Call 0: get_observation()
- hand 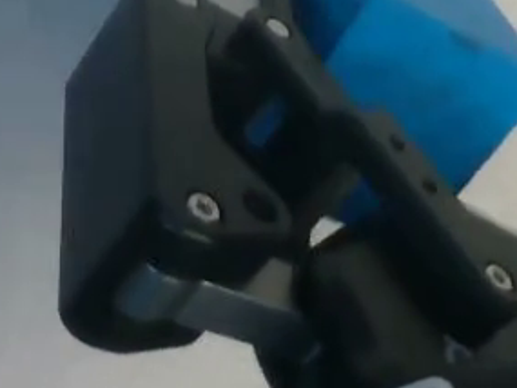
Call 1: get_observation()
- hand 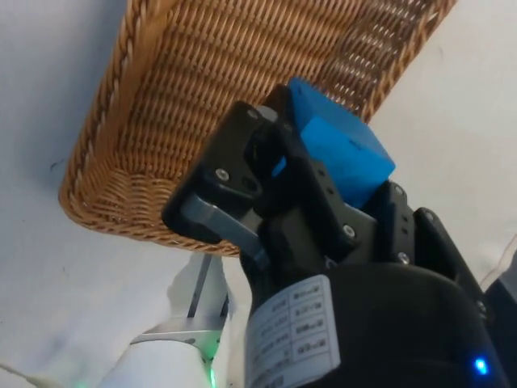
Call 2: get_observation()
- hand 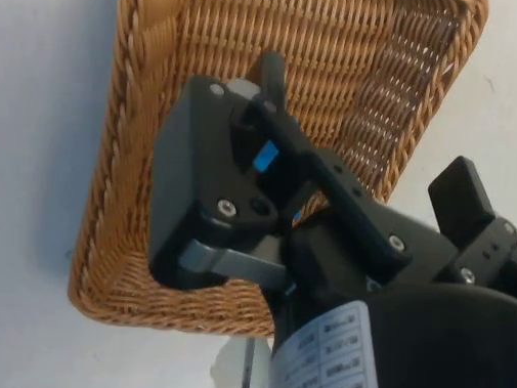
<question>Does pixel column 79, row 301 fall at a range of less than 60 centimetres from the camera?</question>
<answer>Yes.</answer>
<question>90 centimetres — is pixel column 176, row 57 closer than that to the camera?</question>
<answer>Yes.</answer>
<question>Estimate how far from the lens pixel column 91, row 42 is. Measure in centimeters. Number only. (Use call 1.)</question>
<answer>34.6</answer>
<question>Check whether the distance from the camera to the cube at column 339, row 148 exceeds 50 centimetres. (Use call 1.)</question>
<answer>No.</answer>
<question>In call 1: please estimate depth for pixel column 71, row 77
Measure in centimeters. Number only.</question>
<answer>35.8</answer>
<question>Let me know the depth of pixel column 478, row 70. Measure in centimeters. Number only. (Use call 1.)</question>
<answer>44.4</answer>
